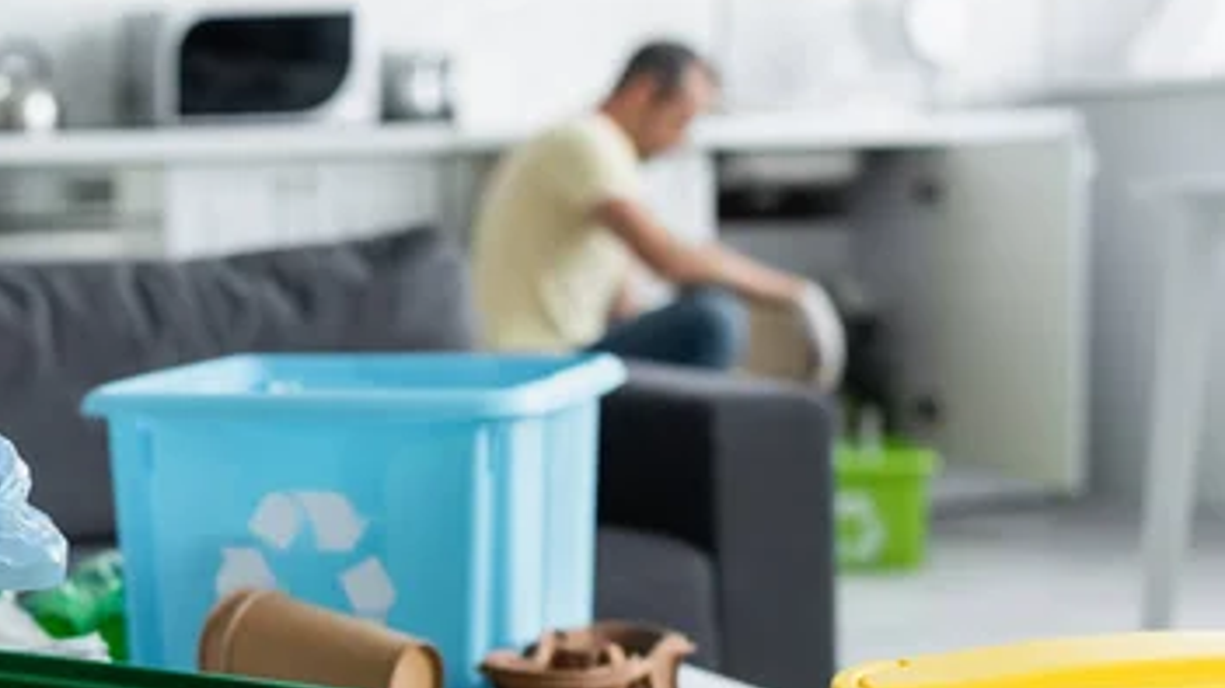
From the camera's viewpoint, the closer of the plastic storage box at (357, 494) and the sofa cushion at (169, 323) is the plastic storage box.
